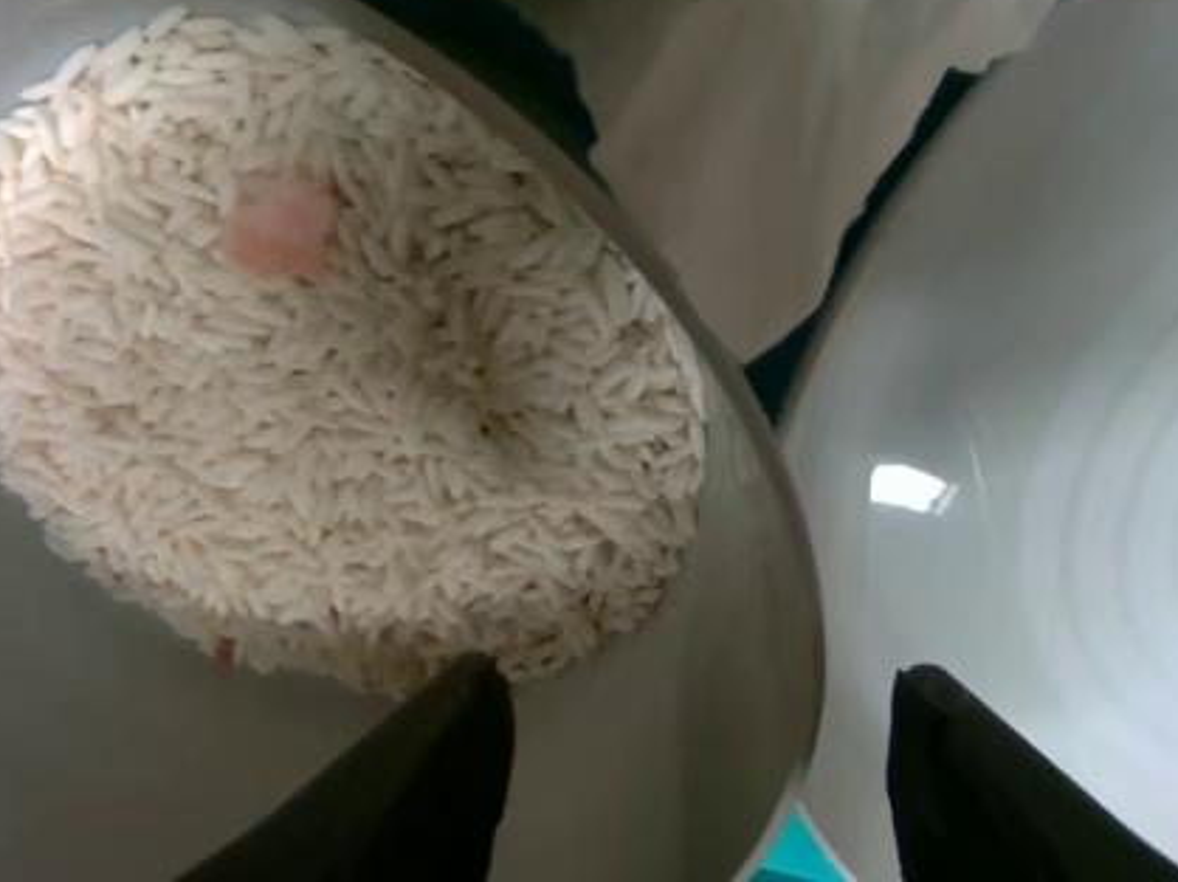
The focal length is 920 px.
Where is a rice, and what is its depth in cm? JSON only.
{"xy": [356, 457], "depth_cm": 11.1}
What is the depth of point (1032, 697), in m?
0.130
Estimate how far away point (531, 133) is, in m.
0.091
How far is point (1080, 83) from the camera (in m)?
0.088
